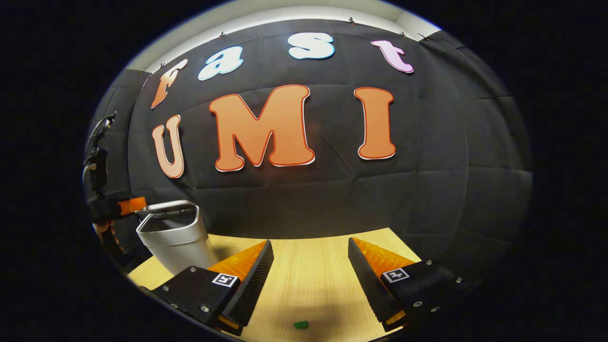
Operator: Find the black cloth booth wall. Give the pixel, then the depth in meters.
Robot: [427, 190], 0.511m
